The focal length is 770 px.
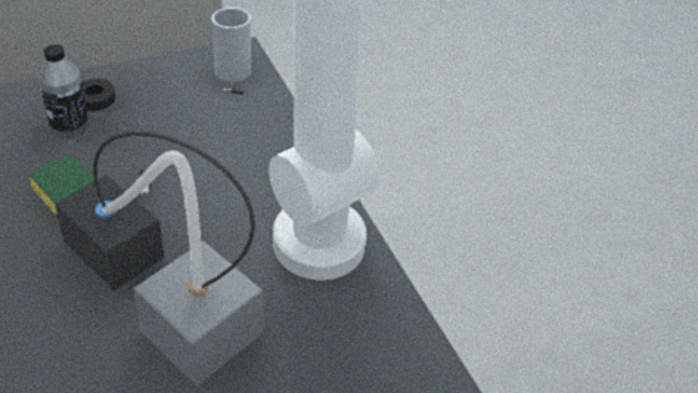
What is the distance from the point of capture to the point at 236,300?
900 mm

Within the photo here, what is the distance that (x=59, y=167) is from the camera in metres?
1.11

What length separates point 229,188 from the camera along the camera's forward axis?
3.784 feet

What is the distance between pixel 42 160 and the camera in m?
1.16

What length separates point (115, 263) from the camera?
0.97 metres

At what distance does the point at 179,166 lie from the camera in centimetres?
74.8

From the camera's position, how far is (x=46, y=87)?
1.13m

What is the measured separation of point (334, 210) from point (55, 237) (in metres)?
0.40

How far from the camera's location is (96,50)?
161.2 centimetres

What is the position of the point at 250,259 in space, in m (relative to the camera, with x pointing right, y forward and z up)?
(-0.137, 1.059, -0.085)

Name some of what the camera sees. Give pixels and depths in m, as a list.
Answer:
- mug (232, 43): 1.287 m
- bottle (62, 95): 1.144 m

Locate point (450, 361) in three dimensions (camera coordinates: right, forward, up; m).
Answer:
(0.122, 0.972, -0.199)

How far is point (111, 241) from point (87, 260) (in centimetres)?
8.1
